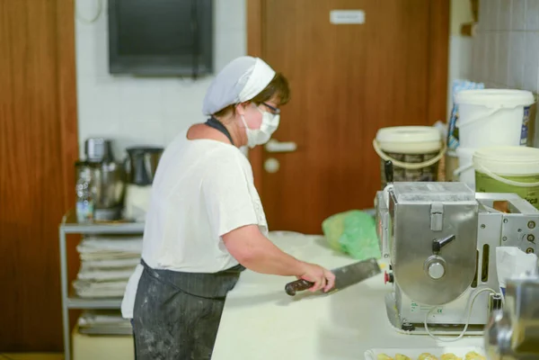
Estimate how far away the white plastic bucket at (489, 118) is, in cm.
242.4
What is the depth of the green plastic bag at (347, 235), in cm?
277.7
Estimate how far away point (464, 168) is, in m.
2.518
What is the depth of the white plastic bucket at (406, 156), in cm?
275.4
